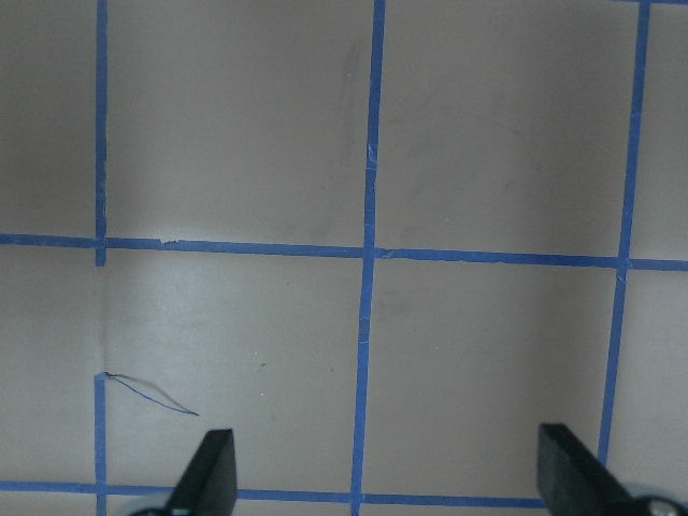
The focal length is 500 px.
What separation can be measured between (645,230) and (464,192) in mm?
174

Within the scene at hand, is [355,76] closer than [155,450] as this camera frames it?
Yes

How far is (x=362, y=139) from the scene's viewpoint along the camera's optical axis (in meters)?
0.45

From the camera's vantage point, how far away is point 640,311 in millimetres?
473

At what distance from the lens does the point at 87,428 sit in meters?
0.48

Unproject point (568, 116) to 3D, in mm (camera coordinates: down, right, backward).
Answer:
(-129, 202, -454)

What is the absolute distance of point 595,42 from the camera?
448 mm

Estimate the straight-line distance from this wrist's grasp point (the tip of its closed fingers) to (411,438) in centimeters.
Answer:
34.5

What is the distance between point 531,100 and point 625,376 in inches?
10.91

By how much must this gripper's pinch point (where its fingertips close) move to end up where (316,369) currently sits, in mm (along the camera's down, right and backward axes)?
(48, -40, -313)

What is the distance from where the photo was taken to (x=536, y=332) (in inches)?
18.65

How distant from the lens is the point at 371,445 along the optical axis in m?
0.48

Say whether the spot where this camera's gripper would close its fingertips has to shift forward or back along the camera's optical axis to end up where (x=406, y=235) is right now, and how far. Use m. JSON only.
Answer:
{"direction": "forward", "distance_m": 0.303}

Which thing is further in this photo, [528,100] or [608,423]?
[608,423]

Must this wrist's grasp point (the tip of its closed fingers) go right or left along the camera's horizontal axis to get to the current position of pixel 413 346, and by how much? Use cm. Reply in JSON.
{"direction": "right", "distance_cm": 5.2}

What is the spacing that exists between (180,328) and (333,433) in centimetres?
17.7

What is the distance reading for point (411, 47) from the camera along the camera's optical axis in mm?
446

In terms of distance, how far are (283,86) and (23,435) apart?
0.41 m

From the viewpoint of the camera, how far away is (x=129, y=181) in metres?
0.45

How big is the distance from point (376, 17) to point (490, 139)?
0.15 metres

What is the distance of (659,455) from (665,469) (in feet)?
0.05

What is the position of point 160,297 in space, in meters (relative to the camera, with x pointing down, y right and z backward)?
(0.036, -0.172, -0.465)

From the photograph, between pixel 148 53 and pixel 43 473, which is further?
pixel 43 473

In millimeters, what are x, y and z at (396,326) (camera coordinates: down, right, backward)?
(64, 47, -471)

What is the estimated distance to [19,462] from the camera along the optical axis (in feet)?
1.57
